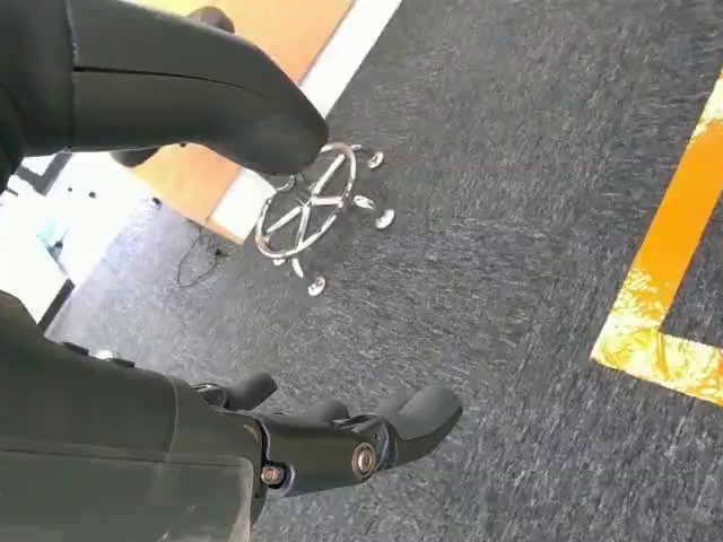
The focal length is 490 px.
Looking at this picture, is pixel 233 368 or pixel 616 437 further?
pixel 233 368

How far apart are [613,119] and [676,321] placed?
334 millimetres

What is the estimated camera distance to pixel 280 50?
1.34 m

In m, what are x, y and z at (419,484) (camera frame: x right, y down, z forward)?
(0.080, 0.298, 0.683)

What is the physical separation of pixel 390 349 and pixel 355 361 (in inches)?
2.98

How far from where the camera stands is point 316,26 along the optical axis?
4.500 feet

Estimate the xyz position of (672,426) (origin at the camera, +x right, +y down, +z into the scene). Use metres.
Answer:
(0.327, 0.164, 0.535)

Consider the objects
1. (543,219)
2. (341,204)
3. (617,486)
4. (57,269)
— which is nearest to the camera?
(617,486)

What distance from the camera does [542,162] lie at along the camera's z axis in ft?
2.64

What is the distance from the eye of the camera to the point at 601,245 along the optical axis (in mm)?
678

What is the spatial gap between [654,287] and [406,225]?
44.1cm

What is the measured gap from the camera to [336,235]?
3.520 ft

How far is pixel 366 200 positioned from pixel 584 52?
46.0 cm

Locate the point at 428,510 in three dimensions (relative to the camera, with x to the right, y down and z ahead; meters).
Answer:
(0.089, 0.322, 0.658)

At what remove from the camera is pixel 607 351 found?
611 mm

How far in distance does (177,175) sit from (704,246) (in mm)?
1183

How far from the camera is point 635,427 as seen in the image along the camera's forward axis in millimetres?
557

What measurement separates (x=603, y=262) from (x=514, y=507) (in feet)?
1.09

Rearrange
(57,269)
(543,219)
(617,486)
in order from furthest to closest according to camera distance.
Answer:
(57,269), (543,219), (617,486)

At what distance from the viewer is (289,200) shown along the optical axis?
1208mm

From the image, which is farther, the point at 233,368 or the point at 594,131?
the point at 233,368

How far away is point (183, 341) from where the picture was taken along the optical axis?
1.33 m

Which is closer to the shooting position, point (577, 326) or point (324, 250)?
point (577, 326)
